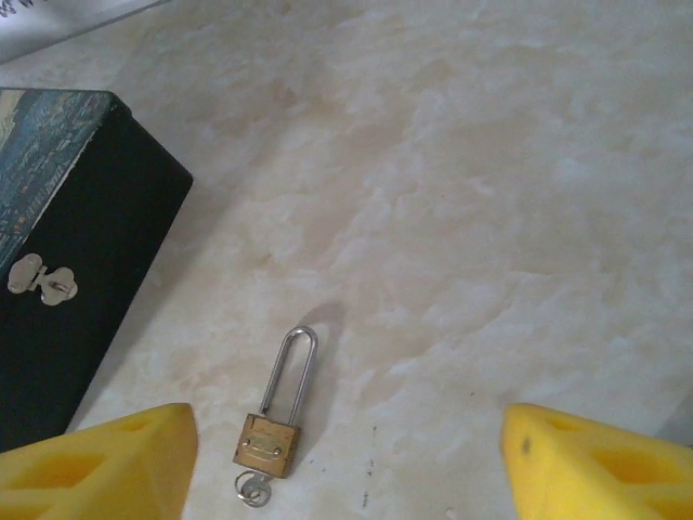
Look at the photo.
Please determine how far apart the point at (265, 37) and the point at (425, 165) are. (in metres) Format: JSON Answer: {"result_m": 0.217}
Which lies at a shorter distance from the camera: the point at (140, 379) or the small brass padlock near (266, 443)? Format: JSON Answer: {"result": "small brass padlock near (266, 443)"}
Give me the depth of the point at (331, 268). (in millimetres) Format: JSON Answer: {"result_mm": 266}
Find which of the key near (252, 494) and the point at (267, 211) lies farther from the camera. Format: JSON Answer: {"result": "point at (267, 211)"}
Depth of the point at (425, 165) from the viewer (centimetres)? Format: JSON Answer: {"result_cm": 27.8}
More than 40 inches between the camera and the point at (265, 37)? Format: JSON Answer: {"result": false}
